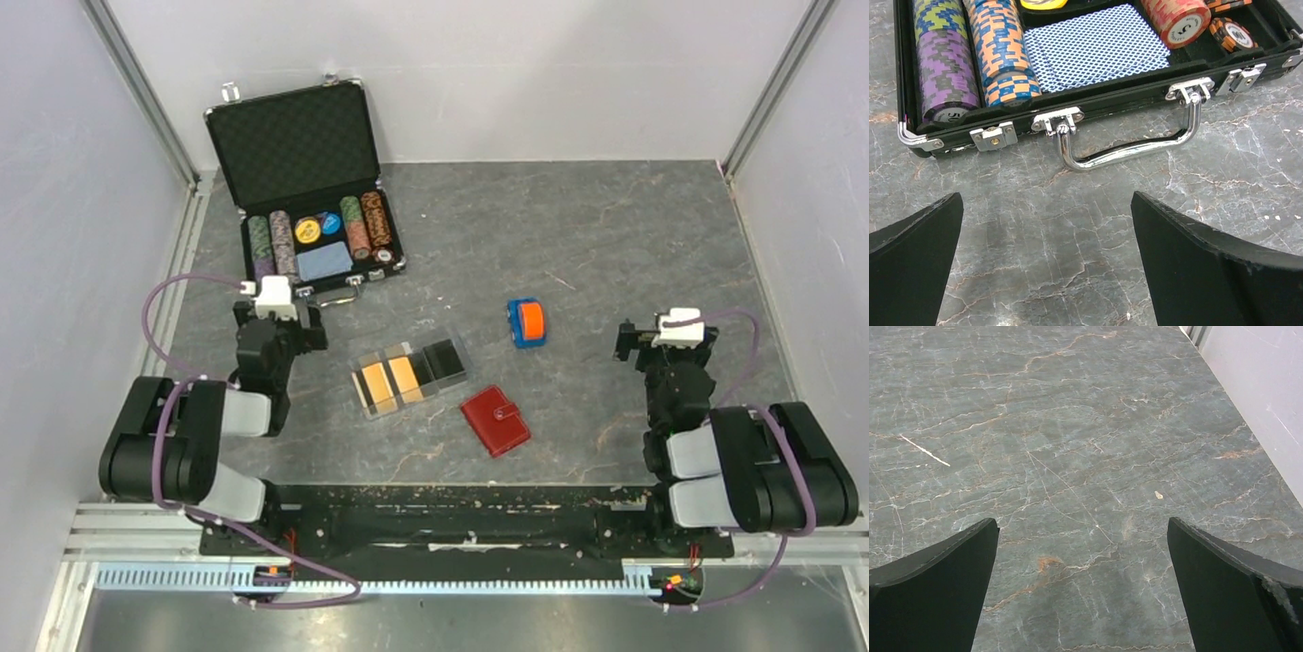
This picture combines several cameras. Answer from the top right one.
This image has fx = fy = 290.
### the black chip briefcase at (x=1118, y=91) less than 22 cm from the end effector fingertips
yes

